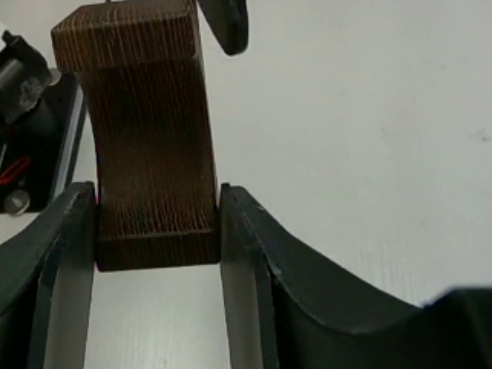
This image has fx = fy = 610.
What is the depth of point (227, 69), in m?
0.697
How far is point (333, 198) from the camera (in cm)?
56.7
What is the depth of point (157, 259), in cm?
14.4
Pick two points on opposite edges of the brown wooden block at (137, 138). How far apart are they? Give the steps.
True span ≈ 6.3 cm
Edge pixels: (122, 2), (152, 267)
Span in the image = sqrt((152 - 122)^2 + (267 - 2)^2) = 267 px
